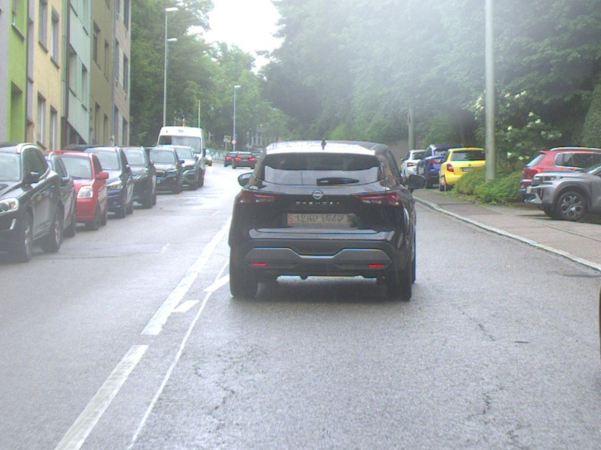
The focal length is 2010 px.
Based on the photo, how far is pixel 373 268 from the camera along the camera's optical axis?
1893cm

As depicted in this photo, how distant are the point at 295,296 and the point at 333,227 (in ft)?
5.33

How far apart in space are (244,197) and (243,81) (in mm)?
1097

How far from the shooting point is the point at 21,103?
47803 mm

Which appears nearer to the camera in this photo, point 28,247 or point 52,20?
point 28,247

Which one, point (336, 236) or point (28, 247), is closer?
point (336, 236)

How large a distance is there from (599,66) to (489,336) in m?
40.7

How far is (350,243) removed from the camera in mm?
19000

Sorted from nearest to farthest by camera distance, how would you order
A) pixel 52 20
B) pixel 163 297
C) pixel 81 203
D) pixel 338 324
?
pixel 338 324 < pixel 163 297 < pixel 81 203 < pixel 52 20

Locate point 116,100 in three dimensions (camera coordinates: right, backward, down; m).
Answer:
(-6.64, -72.29, -4.46)

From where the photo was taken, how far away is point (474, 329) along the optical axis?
17.2m

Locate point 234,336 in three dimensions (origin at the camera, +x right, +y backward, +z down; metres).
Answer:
(-0.53, -16.11, 0.89)

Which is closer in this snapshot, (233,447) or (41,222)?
(233,447)

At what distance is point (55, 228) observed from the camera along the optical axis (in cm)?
2839

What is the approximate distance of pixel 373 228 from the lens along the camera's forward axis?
1910 centimetres

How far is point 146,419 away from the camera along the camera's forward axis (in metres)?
11.2

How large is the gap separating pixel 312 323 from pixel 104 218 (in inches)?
805

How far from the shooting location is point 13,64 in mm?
46643

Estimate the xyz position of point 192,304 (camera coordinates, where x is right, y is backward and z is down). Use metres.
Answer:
(-1.04, -19.26, 0.76)

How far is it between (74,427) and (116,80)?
6207 cm

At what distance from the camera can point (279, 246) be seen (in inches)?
750

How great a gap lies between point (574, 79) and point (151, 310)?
39.2 meters

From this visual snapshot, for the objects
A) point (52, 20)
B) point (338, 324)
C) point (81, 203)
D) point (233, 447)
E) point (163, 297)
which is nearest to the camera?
point (233, 447)
